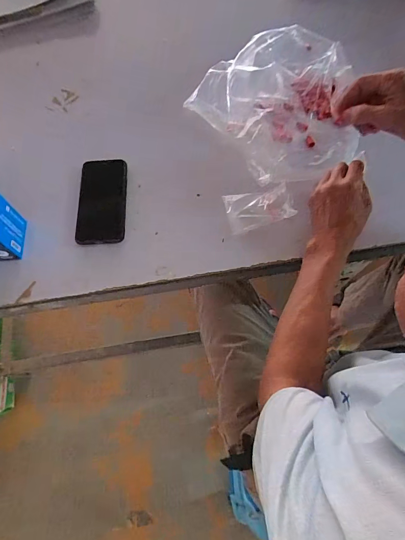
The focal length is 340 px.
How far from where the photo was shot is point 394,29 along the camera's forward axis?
2.641 feet

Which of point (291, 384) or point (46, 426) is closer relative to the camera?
point (291, 384)

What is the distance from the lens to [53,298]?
50.7 centimetres

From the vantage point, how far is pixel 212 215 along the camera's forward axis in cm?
55.9

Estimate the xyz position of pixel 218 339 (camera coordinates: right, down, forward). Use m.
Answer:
(0.029, 0.125, 0.610)

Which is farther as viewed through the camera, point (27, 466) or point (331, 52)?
point (27, 466)

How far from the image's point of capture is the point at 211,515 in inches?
41.79

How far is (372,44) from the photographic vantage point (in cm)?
81.6

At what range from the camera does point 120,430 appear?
1161 millimetres

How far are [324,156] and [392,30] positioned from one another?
1.589ft

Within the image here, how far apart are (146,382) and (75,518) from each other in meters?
0.460

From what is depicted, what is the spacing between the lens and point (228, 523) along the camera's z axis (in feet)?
3.431

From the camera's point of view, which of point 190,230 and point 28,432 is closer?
point 190,230

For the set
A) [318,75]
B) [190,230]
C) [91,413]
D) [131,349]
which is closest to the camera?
[190,230]

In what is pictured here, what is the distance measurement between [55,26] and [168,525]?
1.403 m

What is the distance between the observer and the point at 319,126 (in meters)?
0.635

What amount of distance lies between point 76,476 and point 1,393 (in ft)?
1.226

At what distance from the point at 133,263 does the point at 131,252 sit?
0.062 ft

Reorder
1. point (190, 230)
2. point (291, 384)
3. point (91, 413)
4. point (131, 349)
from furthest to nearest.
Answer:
point (91, 413) → point (131, 349) → point (190, 230) → point (291, 384)

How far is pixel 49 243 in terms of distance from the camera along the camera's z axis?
555mm

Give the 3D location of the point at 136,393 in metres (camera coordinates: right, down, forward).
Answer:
(-0.234, 0.439, 1.200)

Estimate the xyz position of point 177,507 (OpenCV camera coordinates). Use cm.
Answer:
(-8.0, 75.5, 107.0)

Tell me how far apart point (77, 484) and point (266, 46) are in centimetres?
134.5
